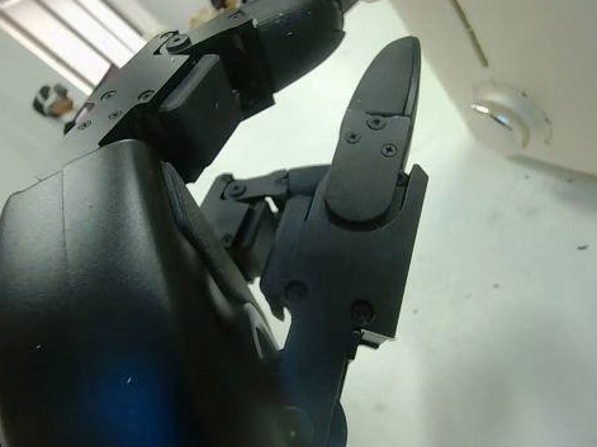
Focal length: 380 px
(1) Give the depth of the small round knob located at [501, 115] relative to the camera. (in millimeters)
Solution: The camera is 168 mm from the small round knob located at [501, 115].
(2) the camera and the spot at [539, 245] less than 90 mm apart? (Y/N)
Solution: N
(3) Depth to the spot at [483, 174], please. (in millimeters)
Solution: It's roughly 241 mm from the lens.
(4) How far is the spot at [425, 333] from me, looking through this camera in millimeters?
Solution: Maybe 205 mm.
(5) The spot at [588, 137] is how far from the camera in millimeters?
Solution: About 160 mm from the camera.
(6) From this vantage point, how far off is the spot at [458, 81] in millimeters?
Solution: About 186 mm from the camera.
(7) What's the range from the camera to the spot at [577, 56] in millimeters?
Solution: 135 mm.
